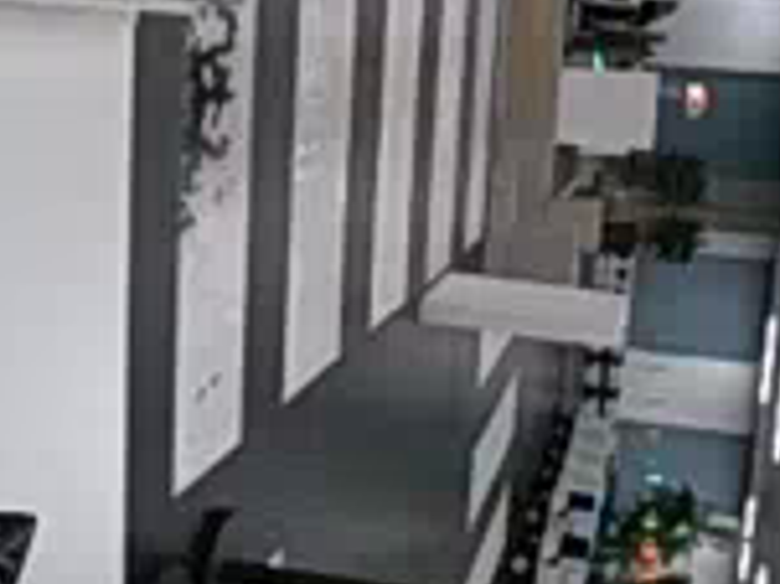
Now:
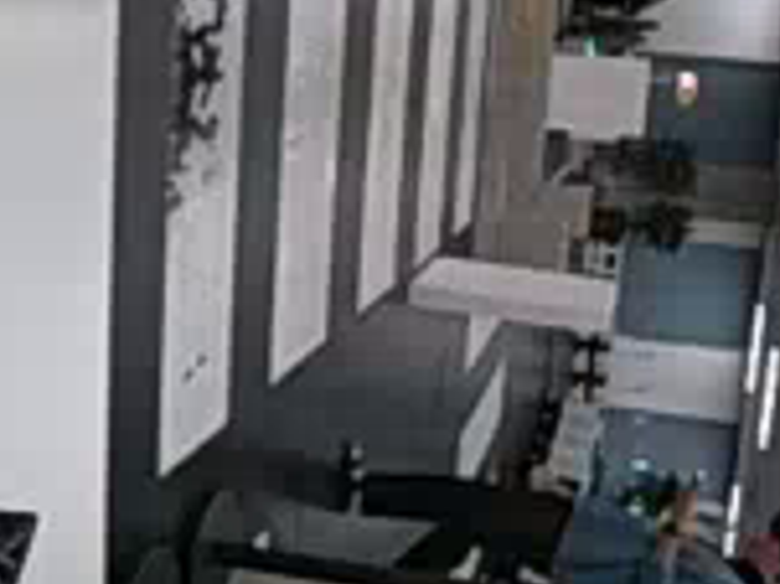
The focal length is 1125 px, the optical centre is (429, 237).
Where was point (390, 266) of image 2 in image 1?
[401, 283]
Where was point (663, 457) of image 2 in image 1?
[678, 470]
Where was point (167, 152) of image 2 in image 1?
[179, 174]
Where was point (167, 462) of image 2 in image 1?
[181, 482]
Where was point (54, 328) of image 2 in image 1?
[72, 357]
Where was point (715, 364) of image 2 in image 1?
[729, 376]
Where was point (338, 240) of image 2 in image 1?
[349, 259]
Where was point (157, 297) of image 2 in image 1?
[170, 317]
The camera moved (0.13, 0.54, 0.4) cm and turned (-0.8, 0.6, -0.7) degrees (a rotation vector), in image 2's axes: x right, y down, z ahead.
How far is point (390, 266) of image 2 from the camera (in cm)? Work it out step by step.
Same point in image 1: (401, 283)
Lens distortion: small
Corrected for the turn = (401, 283) rotated by (0.8, -0.6, 0.7) degrees = (389, 267)
Disparity in x = 389 - 390 = -1 px, too small to triangulate
Depth ≈ 465.6 cm
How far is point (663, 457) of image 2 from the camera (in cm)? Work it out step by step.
Same point in image 1: (678, 470)
Lens distortion: small
Corrected for the turn = (678, 470) rotated by (0.8, -0.6, 0.7) degrees = (662, 456)
Disparity in x = 662 - 663 = -1 px, too small to triangulate
Depth ≈ 1462.5 cm
